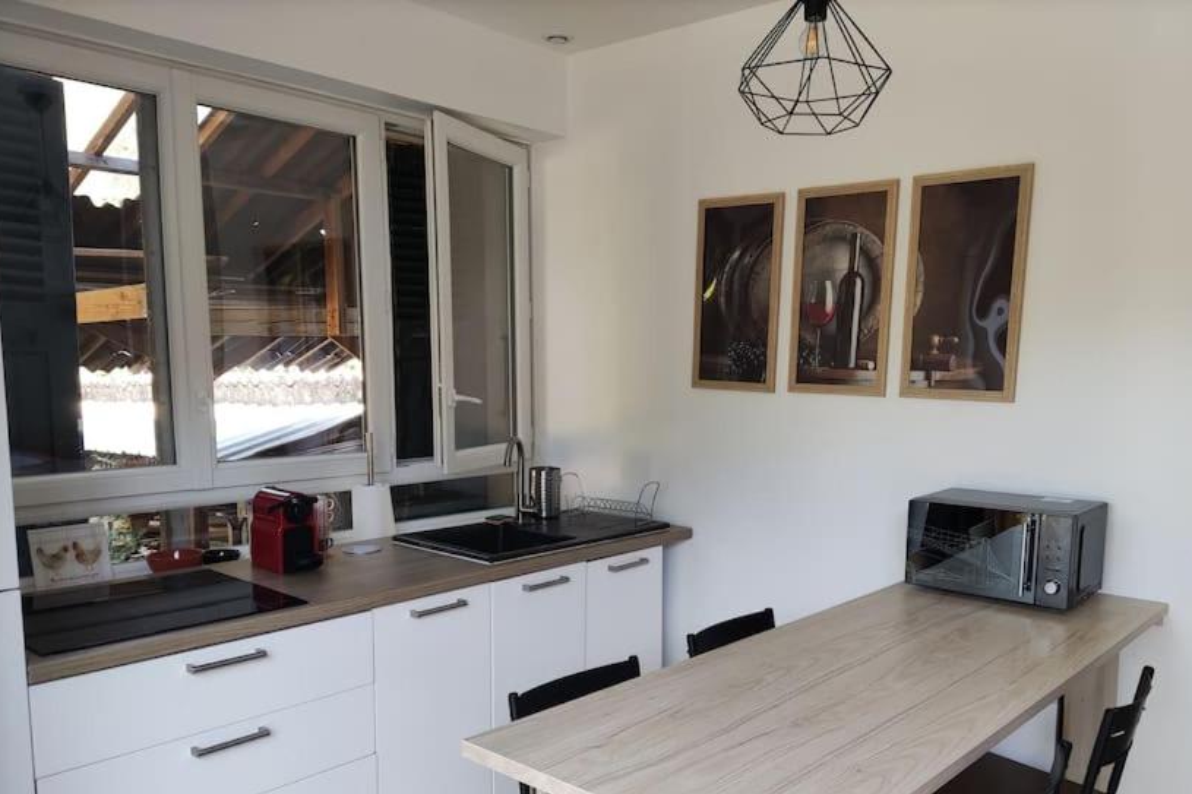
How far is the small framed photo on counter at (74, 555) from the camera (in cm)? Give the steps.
Opposite edges: (30, 559), (109, 549)
True size ~ 20.1 cm
Size in pixels = sqrt((109 - 30)**2 + (559 - 549)**2) = 80 px
Focal length ~ 990 px
Depth = focal length * true size / size in pixels = 990 * 20.1 / 80 = 248.7 cm
